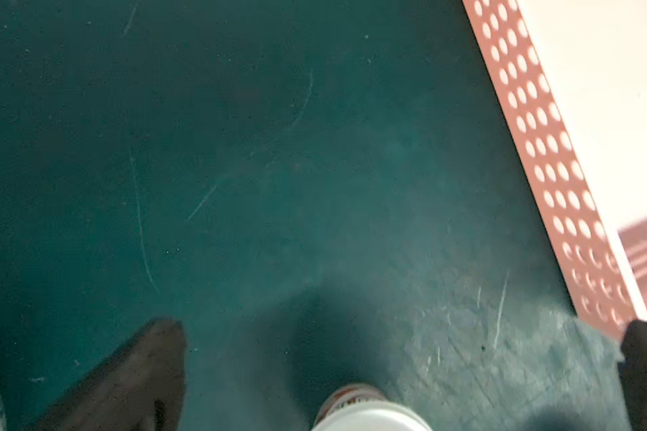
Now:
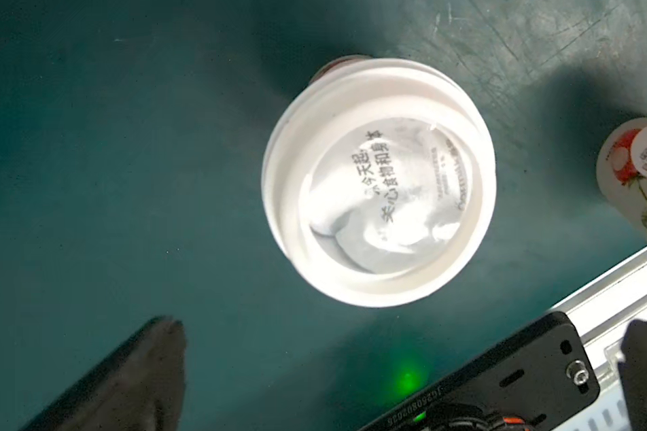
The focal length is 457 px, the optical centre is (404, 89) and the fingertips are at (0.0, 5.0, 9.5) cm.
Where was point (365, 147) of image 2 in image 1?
out of view
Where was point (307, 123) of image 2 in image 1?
out of view
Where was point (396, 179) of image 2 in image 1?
out of view
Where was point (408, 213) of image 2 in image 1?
out of view
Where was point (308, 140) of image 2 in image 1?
out of view
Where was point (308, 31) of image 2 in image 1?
[330, 359]
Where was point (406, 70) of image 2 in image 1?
[395, 415]
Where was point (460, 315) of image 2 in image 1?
out of view
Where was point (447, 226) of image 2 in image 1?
out of view
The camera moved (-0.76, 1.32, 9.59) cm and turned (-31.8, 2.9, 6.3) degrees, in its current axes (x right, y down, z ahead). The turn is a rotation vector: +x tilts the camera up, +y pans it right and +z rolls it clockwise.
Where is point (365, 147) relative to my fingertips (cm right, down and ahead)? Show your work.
Same point in image 1: out of view, so can't triangulate
Estimated depth ≈ 12.5 cm
Right of the camera = (x - centre x) × depth / focal length = (365 - 404) × 12.5 / 457 = -1.1 cm
Down from the camera = (y - centre y) × depth / focal length = (147 - 89) × 12.5 / 457 = 1.6 cm
Offset = (right, down, depth) - fingertips = (-1.1, 1.6, 12.5) - (0.0, 5.0, 9.5) = (-1.1, -3.4, 3.0) cm
Would the fingertips close on that exact spot? no
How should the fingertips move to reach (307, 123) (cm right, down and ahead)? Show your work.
Same point in image 1: out of view, so can't triangulate
Estimated depth ≈ 12.1 cm
Right of the camera = (x - centre x) × depth / focal length = (307 - 404) × 12.1 / 457 = -2.6 cm
Down from the camera = (y - centre y) × depth / focal length = (123 - 89) × 12.1 / 457 = 0.9 cm
Offset = (right, down, depth) - fingertips = (-2.6, 0.9, 12.1) - (0.0, 5.0, 9.5) = (-2.6, -4.1, 2.6) cm
Would the fingertips close on that exact spot? no
